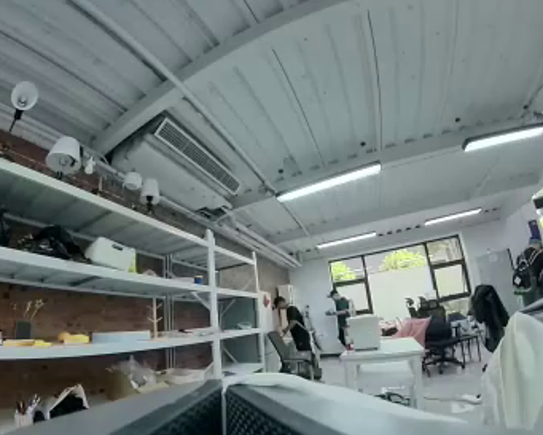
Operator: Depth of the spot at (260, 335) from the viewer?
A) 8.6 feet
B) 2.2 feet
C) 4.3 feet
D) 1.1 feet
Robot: A)
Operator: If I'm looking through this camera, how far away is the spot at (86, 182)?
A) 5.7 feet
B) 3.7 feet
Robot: A)
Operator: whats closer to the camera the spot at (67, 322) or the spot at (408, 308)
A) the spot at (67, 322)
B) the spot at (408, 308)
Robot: A)
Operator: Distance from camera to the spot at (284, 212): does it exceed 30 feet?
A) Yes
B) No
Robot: B)
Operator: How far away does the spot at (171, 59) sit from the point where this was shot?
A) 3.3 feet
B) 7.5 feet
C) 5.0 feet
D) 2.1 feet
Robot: C)
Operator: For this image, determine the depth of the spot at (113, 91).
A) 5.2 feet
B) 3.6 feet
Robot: A)
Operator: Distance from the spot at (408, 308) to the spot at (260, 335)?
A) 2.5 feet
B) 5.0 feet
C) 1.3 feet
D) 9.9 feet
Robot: D)
